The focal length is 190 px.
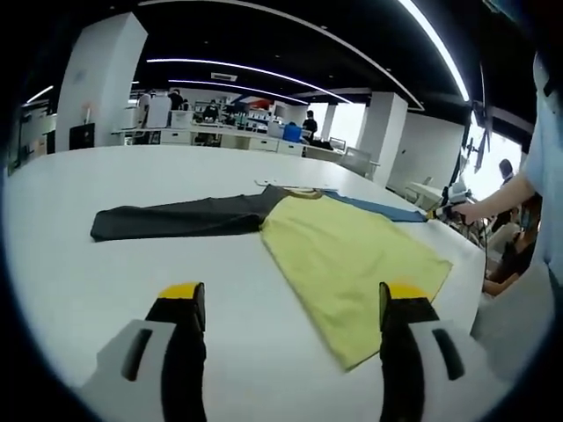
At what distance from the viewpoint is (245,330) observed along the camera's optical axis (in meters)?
0.139

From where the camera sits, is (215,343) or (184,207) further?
(184,207)

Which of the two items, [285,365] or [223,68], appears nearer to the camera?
[285,365]

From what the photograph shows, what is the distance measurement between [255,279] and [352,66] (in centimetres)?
428.9

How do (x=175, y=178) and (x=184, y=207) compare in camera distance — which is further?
(x=175, y=178)

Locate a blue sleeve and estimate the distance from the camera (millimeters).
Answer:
(378, 207), 572 millimeters

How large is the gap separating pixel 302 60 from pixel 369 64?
58.36 inches

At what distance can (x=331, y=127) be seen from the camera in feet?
19.132

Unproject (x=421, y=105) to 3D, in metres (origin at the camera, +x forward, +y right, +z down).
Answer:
(3.330, 3.404, -2.633)

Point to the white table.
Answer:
[106, 272]

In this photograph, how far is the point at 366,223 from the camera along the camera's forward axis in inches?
16.22

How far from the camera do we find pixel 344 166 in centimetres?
286.9

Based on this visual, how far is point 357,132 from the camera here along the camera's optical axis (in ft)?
16.219

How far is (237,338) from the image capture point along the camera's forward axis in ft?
0.423

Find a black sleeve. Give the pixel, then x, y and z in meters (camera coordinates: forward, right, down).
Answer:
(176, 218), at (0.263, -0.186, 0.019)

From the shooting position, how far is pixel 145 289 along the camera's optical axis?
0.136m

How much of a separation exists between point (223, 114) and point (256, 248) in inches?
225.21

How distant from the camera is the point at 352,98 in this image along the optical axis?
4.841 m

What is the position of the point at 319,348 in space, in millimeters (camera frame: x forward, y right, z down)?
(133, 28, 131)

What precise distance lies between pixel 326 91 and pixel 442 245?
5.724 meters
